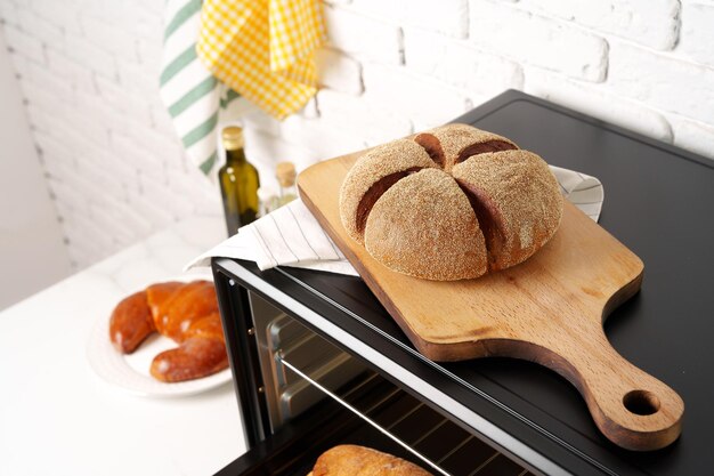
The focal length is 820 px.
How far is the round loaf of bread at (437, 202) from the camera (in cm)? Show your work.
Edge pixels: (338, 202), (563, 202)
Actual size ≈ 20.7 cm
Size in the image = 563 − 338 = 225 px
Distance from the camera = focal length × actual size / size in the image = 820 × 20.7 / 225 = 75.4 cm
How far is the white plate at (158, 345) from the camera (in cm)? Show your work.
Edge pixels: (88, 338), (225, 338)
Actual size ≈ 23.6 cm
Size in the image = 225 − 88 = 137 px
Distance from the camera = focal length × actual size / size in the image = 820 × 23.6 / 137 = 141.3 cm
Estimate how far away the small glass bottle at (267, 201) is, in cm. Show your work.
Edge pixels: (261, 186), (263, 216)
Actual size ≈ 5.2 cm
Size in the image = √((263 − 261)² + (216 − 186)²) = 30 px
Distance from the camera = focal length × actual size / size in the image = 820 × 5.2 / 30 = 142.1 cm
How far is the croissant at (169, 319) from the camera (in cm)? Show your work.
Edge pixels: (108, 331), (223, 331)
Actual size ≈ 20.2 cm
Size in the image = 223 − 108 = 115 px
Distance from the camera = focal length × actual size / size in the image = 820 × 20.2 / 115 = 144.0 cm
